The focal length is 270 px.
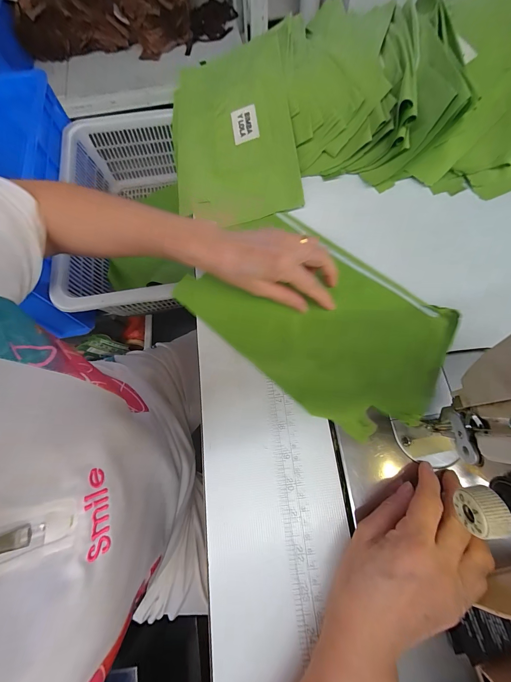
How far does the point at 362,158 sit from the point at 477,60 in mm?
171

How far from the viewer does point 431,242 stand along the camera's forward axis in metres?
0.347

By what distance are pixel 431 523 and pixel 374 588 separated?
5.7 centimetres

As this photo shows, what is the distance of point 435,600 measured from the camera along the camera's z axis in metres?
0.170

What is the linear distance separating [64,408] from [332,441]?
221mm

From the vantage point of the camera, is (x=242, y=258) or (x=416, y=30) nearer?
(x=242, y=258)

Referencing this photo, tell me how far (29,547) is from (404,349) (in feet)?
1.088

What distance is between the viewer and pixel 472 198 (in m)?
0.338

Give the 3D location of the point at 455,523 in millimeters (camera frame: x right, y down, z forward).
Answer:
(142, 129, 190)

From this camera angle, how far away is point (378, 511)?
0.695ft

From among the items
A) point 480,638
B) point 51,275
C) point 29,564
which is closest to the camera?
point 29,564

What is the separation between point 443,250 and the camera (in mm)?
350

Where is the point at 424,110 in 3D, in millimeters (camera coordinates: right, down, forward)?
(198, -269, 314)

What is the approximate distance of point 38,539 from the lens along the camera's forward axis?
16.8cm

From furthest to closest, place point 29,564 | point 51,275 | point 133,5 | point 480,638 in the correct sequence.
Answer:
point 133,5 > point 51,275 > point 480,638 > point 29,564

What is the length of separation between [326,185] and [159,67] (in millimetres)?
1724

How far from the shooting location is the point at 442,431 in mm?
236

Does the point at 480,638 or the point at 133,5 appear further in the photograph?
the point at 133,5

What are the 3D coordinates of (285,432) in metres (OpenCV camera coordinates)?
(0.028, 0.085, 0.250)

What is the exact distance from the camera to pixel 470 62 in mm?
327

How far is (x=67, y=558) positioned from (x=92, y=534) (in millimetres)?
16

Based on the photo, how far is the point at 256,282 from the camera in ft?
0.839

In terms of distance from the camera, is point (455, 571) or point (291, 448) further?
point (291, 448)
